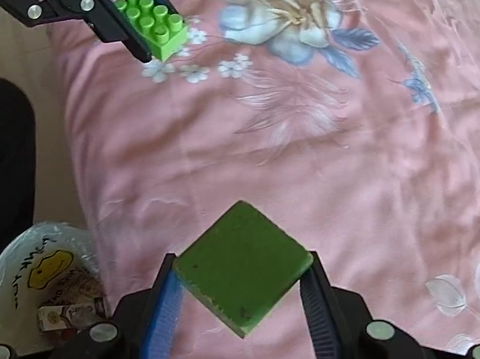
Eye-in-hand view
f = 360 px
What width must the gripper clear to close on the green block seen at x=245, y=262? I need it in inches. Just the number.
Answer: 1.1
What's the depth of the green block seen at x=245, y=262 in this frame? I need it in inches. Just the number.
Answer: 4.0
